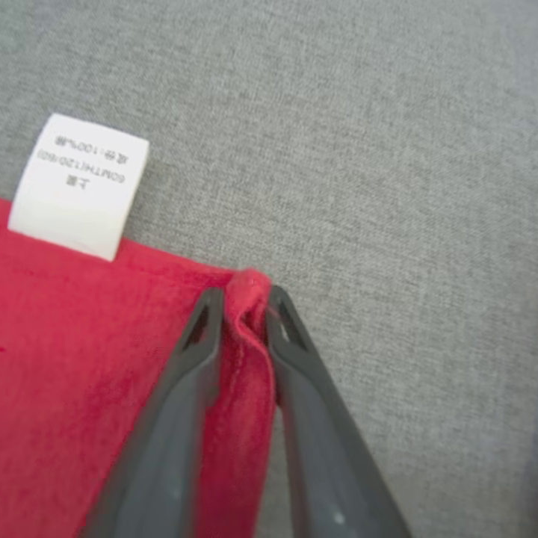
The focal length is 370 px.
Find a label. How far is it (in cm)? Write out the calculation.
Position in the image: (81, 187)
Edge pixels: (58, 244), (98, 124)
Size in the image = sqrt((98 - 58)^2 + (244 - 124)^2) = 126 px
Real size ≈ 3.2 cm
Distance from the camera = focal length * real size / size in the image = 370 * 3.2 / 126 = 9.4 cm
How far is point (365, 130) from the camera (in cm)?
12.2
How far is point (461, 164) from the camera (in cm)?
12.5
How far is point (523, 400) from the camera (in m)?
0.107
